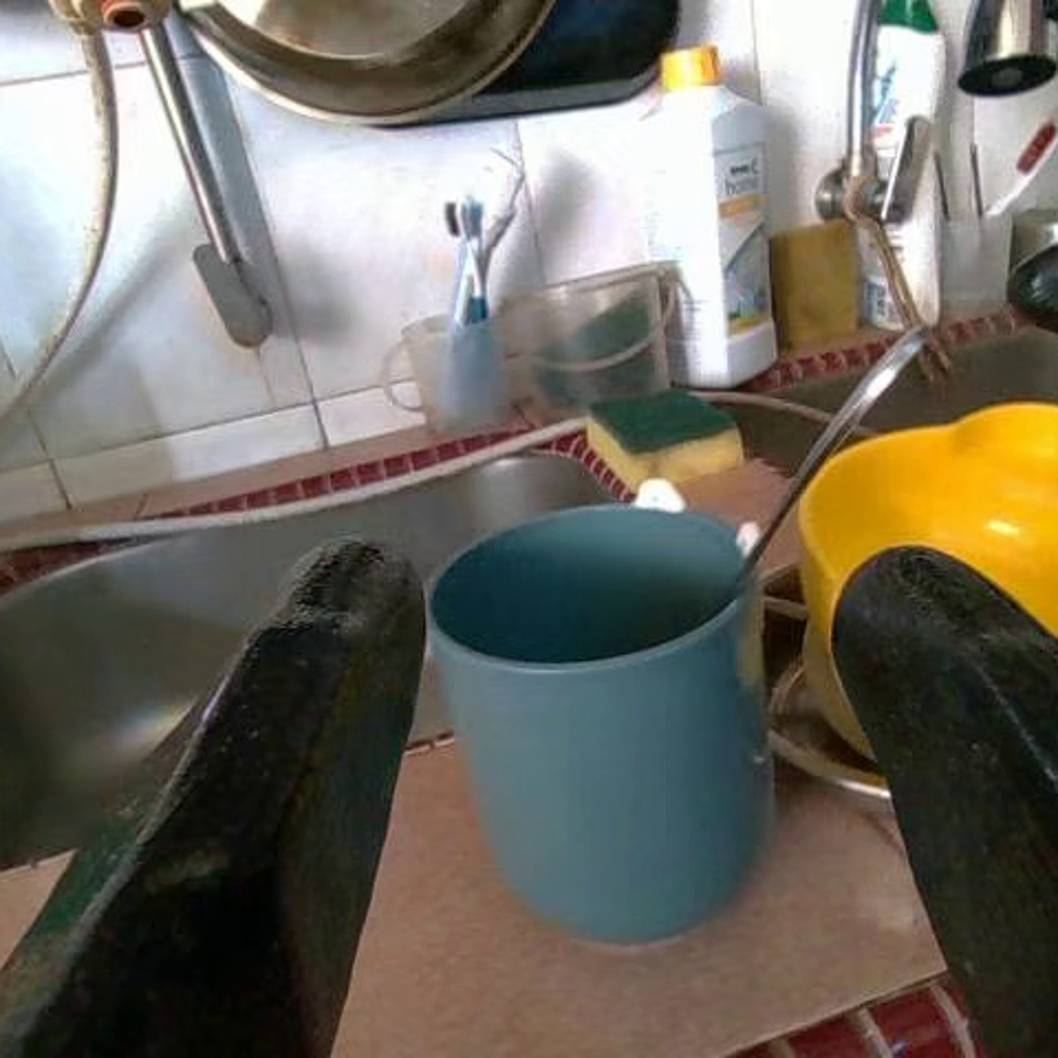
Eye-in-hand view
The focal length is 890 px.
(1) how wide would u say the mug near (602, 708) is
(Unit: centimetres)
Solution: 7.3 cm
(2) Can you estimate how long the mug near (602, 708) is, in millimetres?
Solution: 117 mm
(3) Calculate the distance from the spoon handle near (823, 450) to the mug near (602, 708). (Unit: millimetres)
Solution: 72 mm
